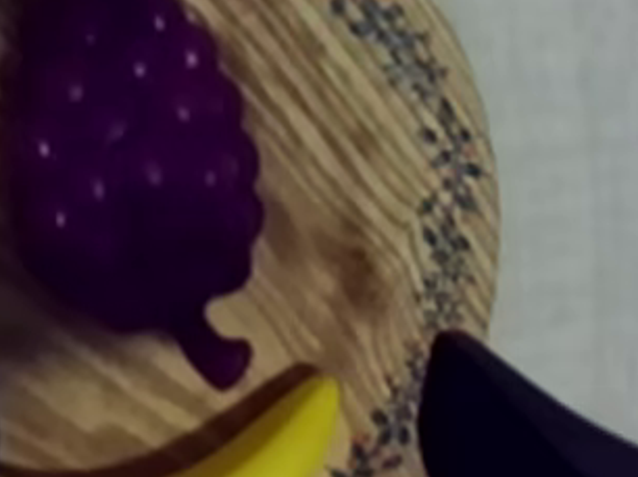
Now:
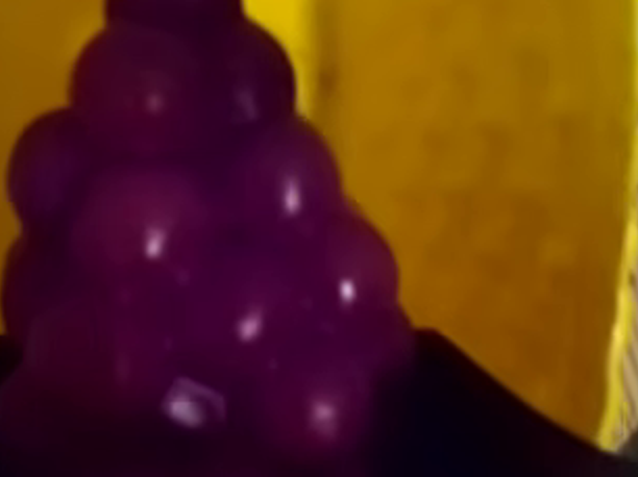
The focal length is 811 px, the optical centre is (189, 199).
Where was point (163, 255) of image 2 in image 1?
out of view
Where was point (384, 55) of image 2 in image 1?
out of view
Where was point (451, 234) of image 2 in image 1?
out of view
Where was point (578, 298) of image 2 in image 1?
out of view
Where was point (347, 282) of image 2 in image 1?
out of view
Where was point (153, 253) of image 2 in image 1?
out of view
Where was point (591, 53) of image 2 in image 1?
out of view
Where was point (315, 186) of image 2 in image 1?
out of view
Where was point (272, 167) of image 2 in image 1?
moved
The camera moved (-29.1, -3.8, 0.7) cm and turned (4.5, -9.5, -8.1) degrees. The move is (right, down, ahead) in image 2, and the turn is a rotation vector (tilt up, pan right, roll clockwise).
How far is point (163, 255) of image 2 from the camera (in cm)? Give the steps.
Match in image 1: out of view, so can't triangulate
Depth ~ 10.4 cm
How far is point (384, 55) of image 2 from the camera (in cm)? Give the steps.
Match in image 1: out of view, so can't triangulate
Depth ~ 21.7 cm
